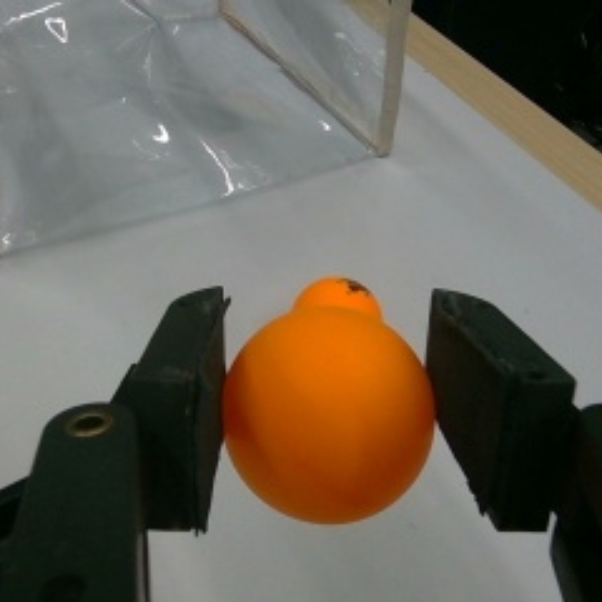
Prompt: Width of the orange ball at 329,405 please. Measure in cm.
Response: about 3.4 cm

